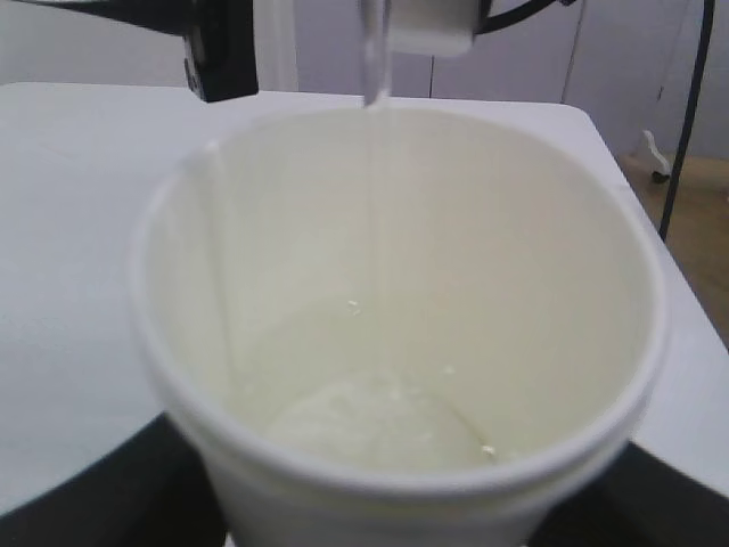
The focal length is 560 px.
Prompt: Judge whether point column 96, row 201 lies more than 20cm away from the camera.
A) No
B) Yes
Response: B

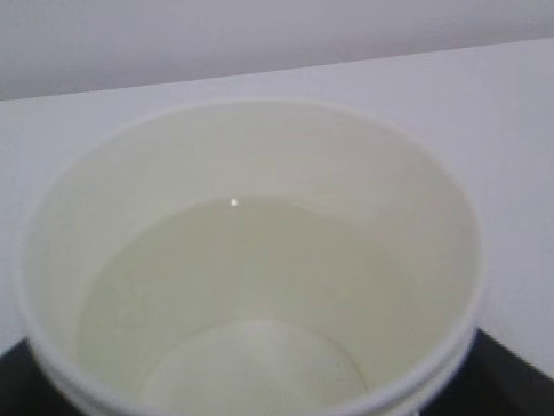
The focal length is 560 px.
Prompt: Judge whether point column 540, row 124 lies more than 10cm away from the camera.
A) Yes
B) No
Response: A

